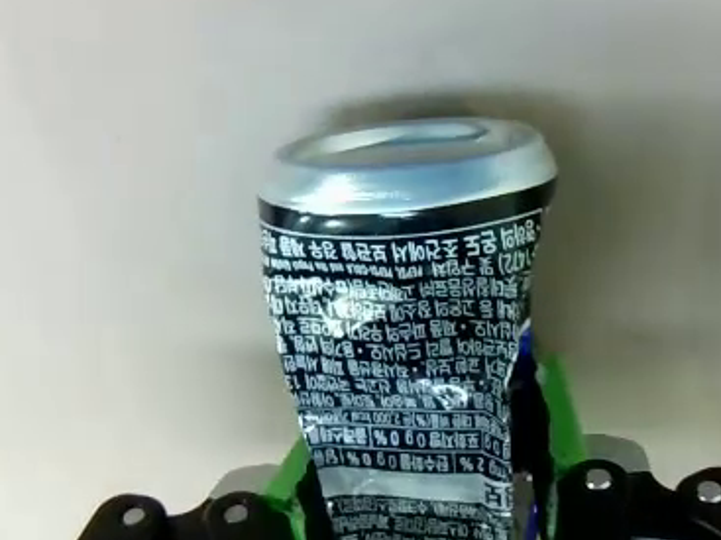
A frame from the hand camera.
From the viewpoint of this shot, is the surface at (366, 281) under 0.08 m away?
no
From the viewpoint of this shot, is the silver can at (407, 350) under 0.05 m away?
no
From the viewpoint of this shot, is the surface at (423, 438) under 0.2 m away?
yes
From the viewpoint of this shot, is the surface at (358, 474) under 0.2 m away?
yes
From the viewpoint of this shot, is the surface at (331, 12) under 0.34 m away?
yes
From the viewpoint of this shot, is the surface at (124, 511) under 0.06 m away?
no
